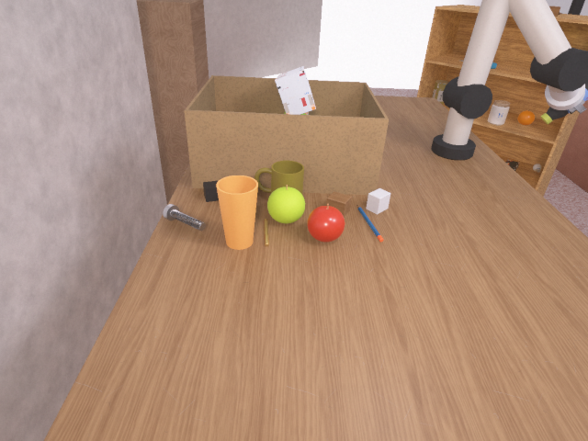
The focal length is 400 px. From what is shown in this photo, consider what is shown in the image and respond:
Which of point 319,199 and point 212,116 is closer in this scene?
point 212,116

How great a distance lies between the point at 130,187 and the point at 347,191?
88.6cm

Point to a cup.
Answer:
[238, 209]

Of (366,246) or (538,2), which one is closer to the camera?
(366,246)

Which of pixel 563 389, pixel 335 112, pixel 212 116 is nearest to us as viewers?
pixel 563 389

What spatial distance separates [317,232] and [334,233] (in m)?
0.030

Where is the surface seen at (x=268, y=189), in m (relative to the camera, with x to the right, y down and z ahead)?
(-0.052, -0.064, 0.825)

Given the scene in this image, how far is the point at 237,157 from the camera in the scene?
0.824 m

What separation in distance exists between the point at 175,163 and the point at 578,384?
1.860m

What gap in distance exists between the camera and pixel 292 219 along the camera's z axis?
2.402 feet

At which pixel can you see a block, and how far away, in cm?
[340, 202], 76.9 cm

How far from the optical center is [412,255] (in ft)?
2.260

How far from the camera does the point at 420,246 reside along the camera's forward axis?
2.340 feet

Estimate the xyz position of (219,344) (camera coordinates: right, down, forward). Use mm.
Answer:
(-97, 159, 512)

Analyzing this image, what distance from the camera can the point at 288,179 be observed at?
77.0cm

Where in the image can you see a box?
(295,92)

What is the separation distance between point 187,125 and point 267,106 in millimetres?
329

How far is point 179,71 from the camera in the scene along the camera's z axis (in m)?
1.770

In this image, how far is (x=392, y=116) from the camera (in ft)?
4.447

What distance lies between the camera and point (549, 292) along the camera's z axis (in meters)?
0.623
